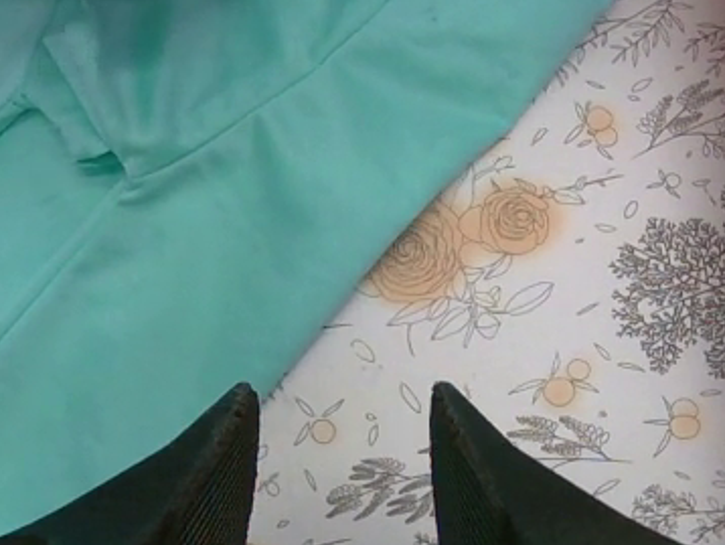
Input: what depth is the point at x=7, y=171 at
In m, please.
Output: From the viewpoint of this photo, the point at x=7, y=171 is 0.315 m away.
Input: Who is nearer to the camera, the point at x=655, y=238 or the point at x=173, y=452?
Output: When the point at x=655, y=238 and the point at x=173, y=452 are compared by distance to the camera, the closer is the point at x=173, y=452.
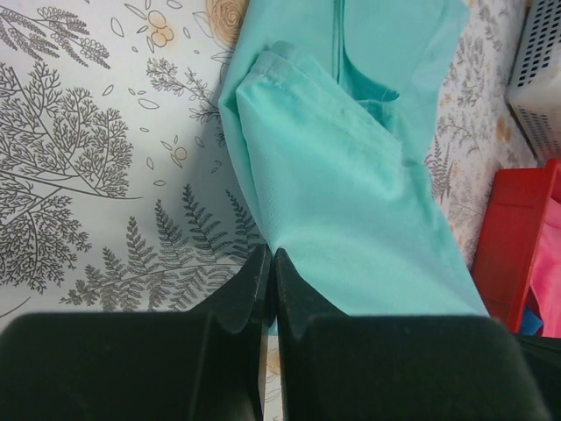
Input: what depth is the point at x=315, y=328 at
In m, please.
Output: From the viewpoint of this photo, the point at x=315, y=328 is 0.034 m away.
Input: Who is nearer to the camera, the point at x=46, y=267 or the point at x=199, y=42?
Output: When the point at x=46, y=267 and the point at x=199, y=42 are compared by distance to the camera, the closer is the point at x=46, y=267.
